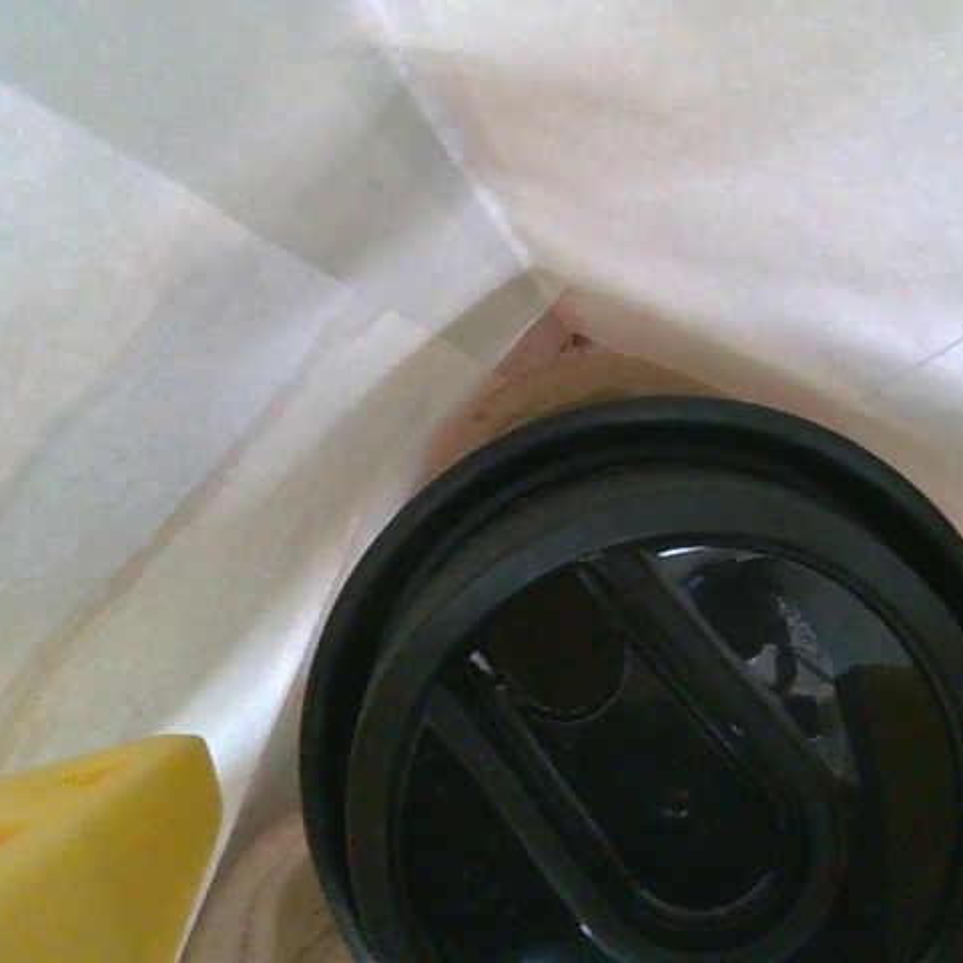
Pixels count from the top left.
Q1. how to center the jaws on the black lid? left or right, up or down, how much
Answer in m.
A1. right by 0.009 / up by 0.008

Q2. How far forward along the gripper's axis does the black lid sit relative to the gripper's fingertips, in m? Number only.
A2. 0.005

